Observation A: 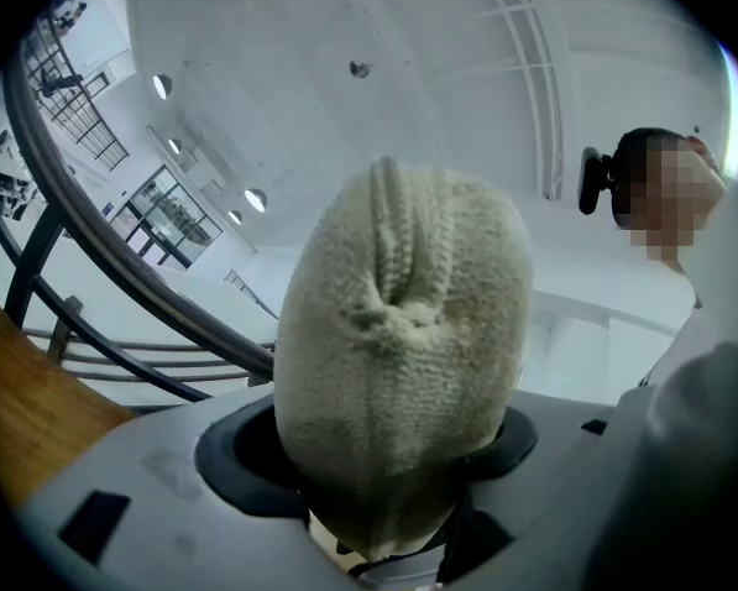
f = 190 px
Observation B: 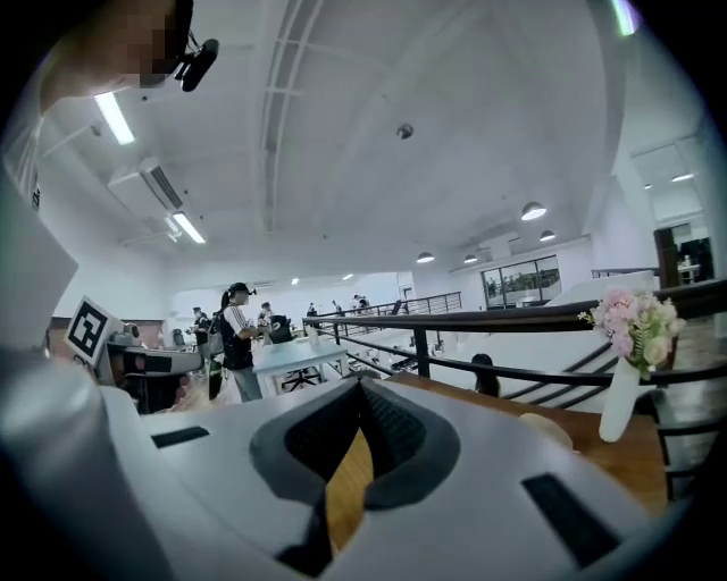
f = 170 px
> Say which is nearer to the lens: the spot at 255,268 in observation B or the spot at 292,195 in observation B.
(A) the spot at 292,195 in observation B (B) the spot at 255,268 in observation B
(A)
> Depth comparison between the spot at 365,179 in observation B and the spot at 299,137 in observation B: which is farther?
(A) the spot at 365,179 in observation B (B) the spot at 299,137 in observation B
(A)
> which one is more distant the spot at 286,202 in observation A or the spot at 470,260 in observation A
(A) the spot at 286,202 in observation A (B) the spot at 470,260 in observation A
(A)
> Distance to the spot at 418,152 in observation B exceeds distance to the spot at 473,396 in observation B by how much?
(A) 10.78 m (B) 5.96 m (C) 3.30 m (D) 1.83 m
(D)
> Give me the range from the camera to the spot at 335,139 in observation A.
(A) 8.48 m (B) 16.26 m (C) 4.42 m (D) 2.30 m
(D)
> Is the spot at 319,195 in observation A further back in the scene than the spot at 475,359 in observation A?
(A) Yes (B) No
(A)
